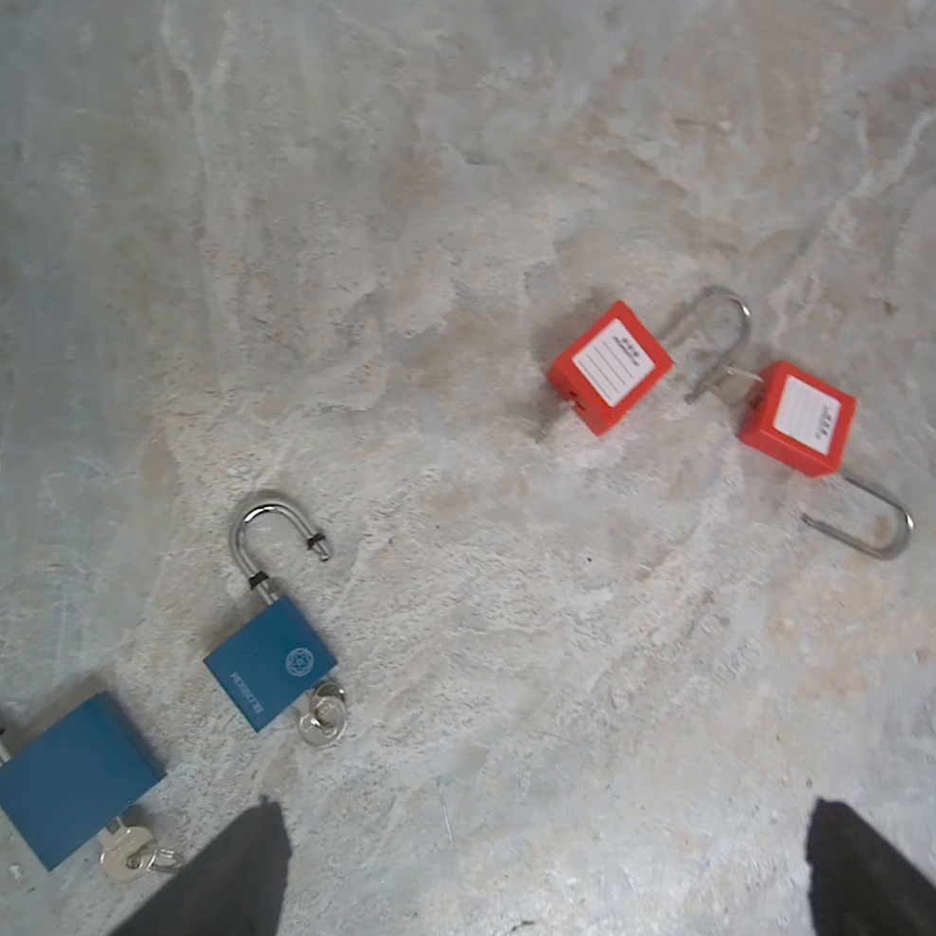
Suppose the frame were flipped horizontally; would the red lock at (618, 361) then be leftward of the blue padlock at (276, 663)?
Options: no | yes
yes
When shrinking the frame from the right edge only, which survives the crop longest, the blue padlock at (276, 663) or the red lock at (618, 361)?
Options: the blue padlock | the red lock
the blue padlock
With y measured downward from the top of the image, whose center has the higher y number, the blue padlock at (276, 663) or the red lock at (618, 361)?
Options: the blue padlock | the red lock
the blue padlock
